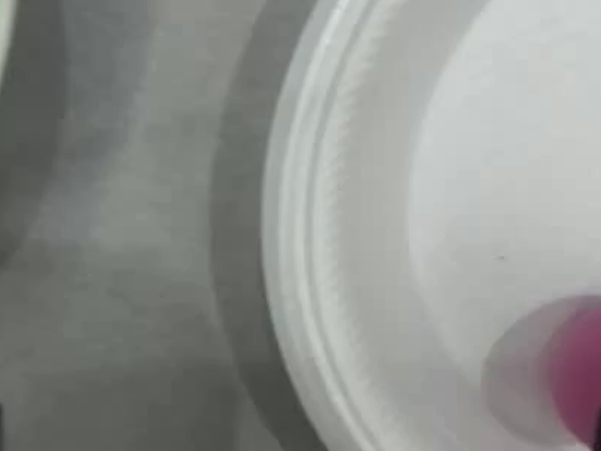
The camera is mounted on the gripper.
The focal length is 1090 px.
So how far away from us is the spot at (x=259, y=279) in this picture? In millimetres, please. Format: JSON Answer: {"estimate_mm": 295}
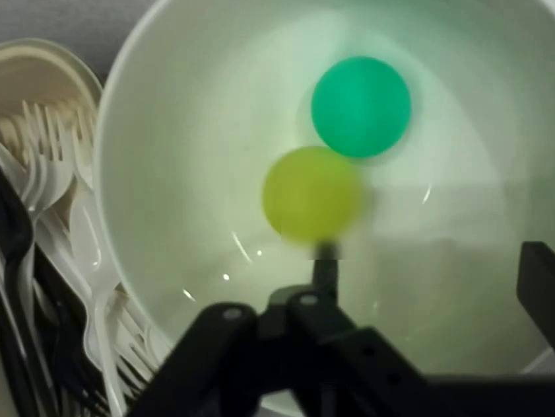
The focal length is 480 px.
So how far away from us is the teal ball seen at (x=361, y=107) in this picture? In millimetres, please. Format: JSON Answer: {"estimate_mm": 204}
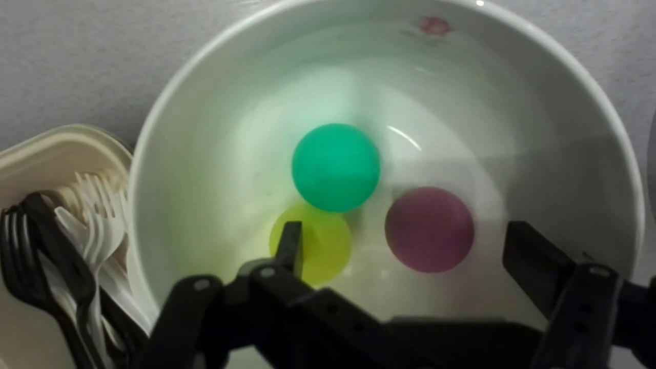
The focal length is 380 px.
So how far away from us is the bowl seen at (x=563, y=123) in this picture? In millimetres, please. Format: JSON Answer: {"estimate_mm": 123}
